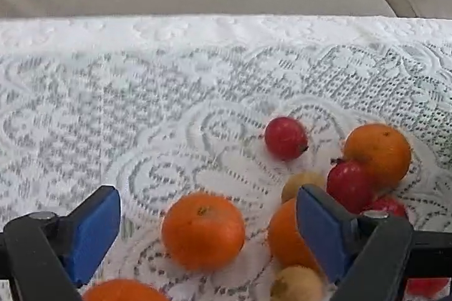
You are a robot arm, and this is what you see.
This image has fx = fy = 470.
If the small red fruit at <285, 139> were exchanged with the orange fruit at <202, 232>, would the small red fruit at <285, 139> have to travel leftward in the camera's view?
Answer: yes
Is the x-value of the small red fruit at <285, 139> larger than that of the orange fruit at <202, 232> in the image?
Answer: yes
